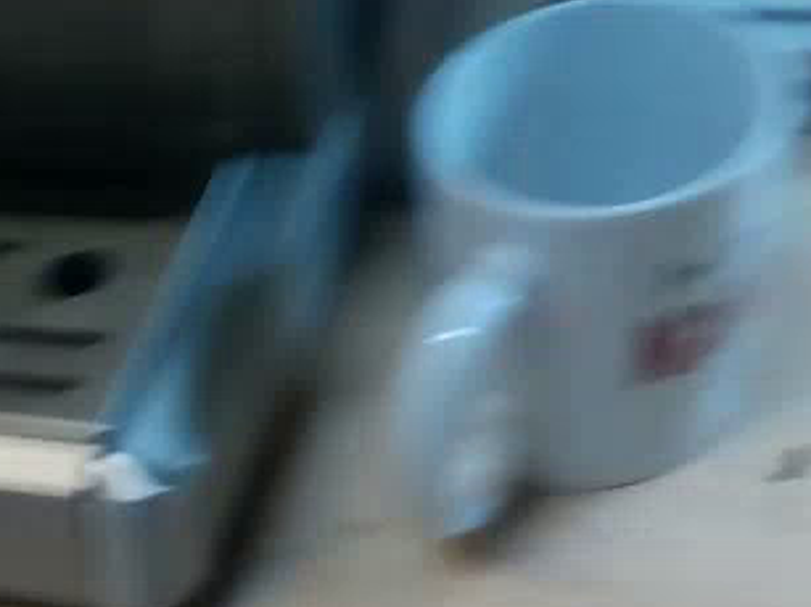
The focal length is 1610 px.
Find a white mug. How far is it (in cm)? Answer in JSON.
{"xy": [603, 149], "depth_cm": 42.2}
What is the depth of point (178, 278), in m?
0.422
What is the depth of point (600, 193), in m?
0.432
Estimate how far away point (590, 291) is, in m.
0.367
